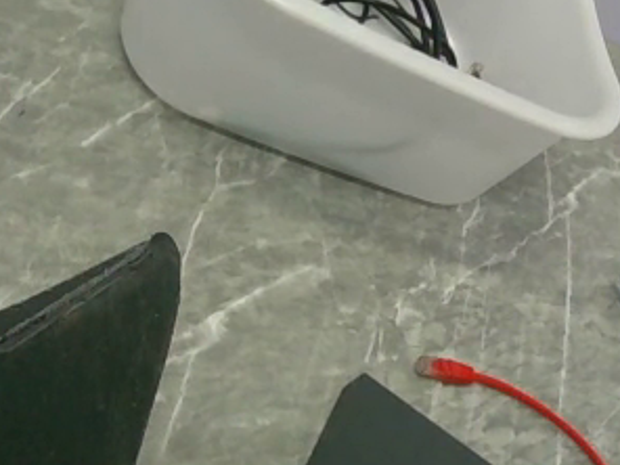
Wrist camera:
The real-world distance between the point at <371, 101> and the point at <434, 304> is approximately one hundred fifty-eight millimetres.
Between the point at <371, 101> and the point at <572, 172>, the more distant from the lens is the point at <572, 172>.
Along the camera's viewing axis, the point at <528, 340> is six hundred three millimetres out.
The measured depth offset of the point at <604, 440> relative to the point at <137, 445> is four hundred forty-five millimetres.
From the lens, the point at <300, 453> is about four hundred seventy-one millimetres away.
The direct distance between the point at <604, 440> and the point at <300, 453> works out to two hundred fifty millimetres.
